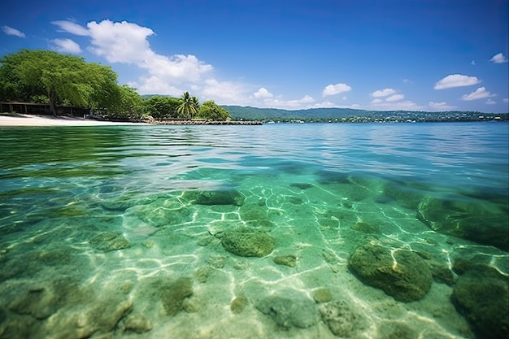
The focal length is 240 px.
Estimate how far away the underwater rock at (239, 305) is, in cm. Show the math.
Endpoints: (239, 295), (239, 313)
Actual size: about 24.6 cm
Size in pixels = 313 - 295 = 18 px
Distance from the camera = focal length * actual size / size in pixels = 240 * 24.6 / 18 = 328.0 cm
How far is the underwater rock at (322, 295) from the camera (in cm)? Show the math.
Endpoints: (312, 295), (332, 295)
Actual size: about 30.2 cm
Size in pixels = 332 - 312 = 20 px
Distance from the camera = focal length * actual size / size in pixels = 240 * 30.2 / 20 = 362.4 cm
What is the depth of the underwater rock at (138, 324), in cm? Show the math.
Endpoints: (124, 325), (151, 325)
Actual size: about 33.4 cm
Size in pixels = 151 - 124 = 27 px
Distance from the camera = focal length * actual size / size in pixels = 240 * 33.4 / 27 = 296.9 cm
